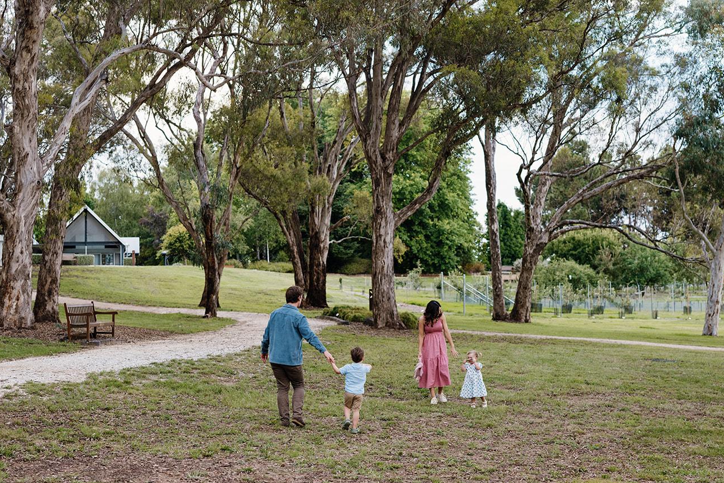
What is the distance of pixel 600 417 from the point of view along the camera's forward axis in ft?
33.4

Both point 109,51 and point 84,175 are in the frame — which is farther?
point 84,175

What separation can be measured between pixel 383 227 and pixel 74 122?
8680 millimetres

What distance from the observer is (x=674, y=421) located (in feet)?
32.8

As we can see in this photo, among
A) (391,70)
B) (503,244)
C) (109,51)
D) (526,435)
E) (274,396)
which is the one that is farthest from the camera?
(503,244)

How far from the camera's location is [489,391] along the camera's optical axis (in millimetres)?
12257

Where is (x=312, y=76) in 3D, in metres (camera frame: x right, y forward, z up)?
(-1.74, 27.71, 5.76)

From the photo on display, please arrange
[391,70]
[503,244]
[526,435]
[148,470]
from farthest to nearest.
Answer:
1. [503,244]
2. [391,70]
3. [526,435]
4. [148,470]

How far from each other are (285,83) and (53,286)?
7.95 metres

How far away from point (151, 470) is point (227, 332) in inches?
527

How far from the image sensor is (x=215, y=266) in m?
26.2

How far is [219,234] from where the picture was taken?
26933 mm

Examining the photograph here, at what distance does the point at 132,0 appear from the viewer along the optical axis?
62.9ft

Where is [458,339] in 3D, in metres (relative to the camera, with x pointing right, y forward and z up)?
(2.55, 20.97, -2.57)

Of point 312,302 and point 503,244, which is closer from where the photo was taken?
point 312,302

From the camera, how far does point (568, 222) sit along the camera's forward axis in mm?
29905

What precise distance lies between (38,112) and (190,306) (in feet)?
42.9

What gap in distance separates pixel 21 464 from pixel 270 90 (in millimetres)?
15248

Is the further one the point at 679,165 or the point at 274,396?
the point at 679,165

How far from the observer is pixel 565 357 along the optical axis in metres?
17.2

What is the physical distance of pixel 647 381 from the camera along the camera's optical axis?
1356cm

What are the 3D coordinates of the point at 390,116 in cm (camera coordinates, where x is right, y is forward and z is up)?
(81, 2270, 356)

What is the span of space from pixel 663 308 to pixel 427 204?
22.1 m
